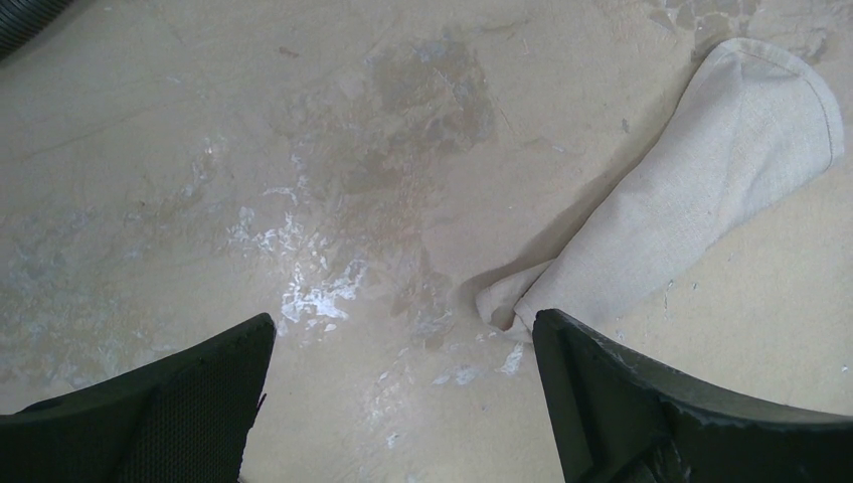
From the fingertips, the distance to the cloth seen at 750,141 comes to 27.8 centimetres.
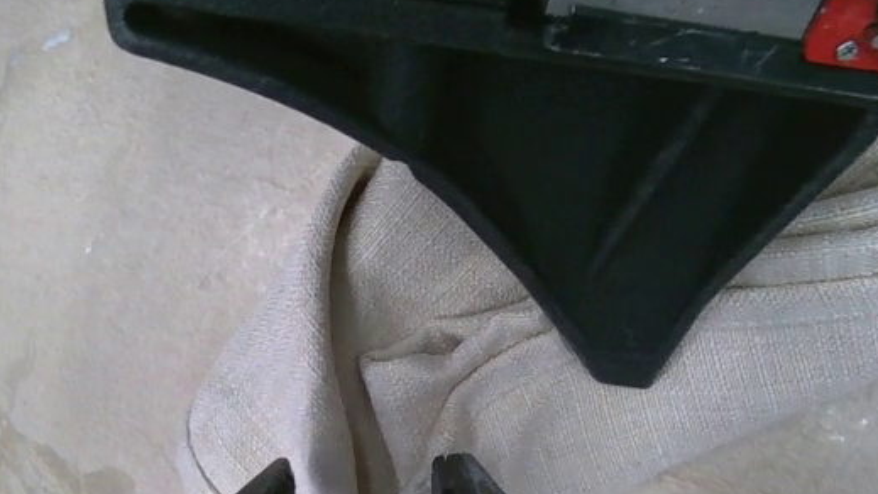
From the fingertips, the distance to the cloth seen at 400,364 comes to 2.9 centimetres.
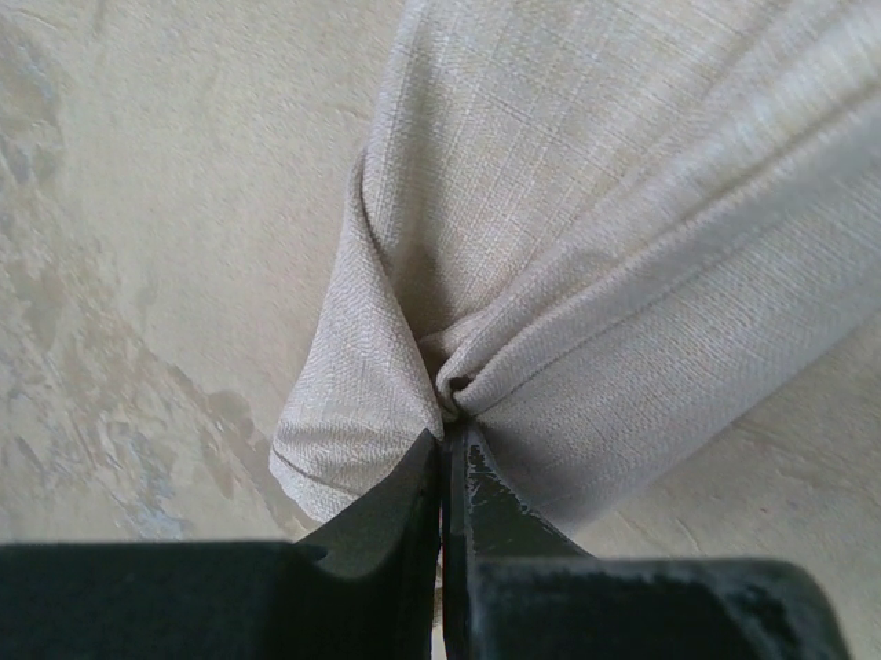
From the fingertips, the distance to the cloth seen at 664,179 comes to 7.8 centimetres.
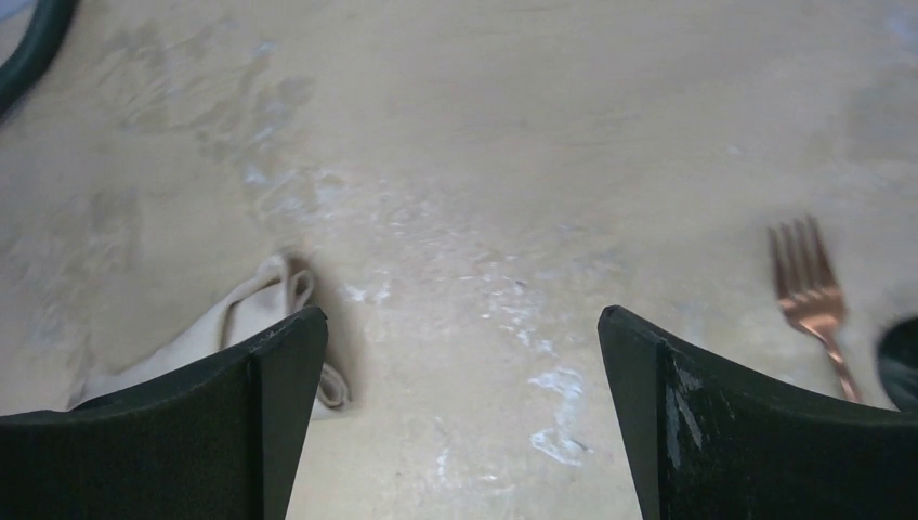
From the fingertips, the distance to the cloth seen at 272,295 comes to 22.5 centimetres.
